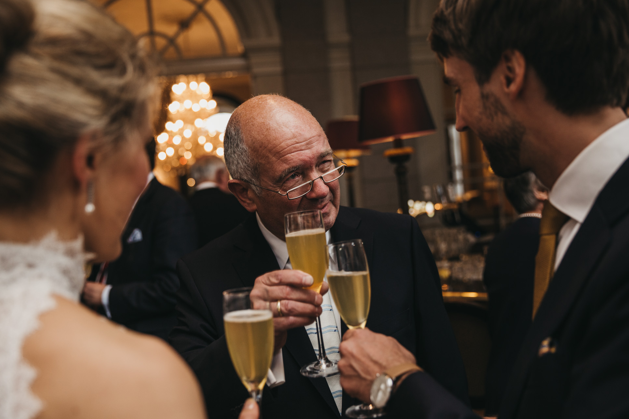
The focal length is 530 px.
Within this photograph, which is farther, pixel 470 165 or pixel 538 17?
pixel 470 165

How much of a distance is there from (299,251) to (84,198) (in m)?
0.60

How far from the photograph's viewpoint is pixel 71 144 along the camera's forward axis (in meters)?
0.77

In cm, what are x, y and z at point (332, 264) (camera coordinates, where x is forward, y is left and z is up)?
(128, -4, -13)

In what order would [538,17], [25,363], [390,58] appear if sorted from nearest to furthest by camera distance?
[25,363]
[538,17]
[390,58]

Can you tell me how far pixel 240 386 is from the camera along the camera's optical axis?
1.41m

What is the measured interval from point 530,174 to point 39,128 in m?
2.54

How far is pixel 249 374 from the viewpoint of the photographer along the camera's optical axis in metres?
1.03

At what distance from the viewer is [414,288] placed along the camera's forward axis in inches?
67.6

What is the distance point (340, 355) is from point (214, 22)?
7.54 m

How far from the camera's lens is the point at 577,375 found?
865 mm

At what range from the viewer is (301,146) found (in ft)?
5.67

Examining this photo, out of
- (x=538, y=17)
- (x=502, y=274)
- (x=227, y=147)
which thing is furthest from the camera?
(x=502, y=274)

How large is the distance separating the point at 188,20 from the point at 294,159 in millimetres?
6979

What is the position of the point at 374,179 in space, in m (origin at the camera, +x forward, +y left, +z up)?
(7.60, -0.86, 0.43)

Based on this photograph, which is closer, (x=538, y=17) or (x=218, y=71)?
(x=538, y=17)

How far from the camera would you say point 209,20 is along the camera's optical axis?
26.2 feet

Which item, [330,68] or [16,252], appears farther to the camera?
[330,68]

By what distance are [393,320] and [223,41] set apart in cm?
717

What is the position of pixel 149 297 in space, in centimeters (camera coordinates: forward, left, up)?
(253, 78, -42)

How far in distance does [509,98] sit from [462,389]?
956mm

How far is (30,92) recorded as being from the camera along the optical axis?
2.38 ft

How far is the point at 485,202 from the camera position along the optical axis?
28.0ft
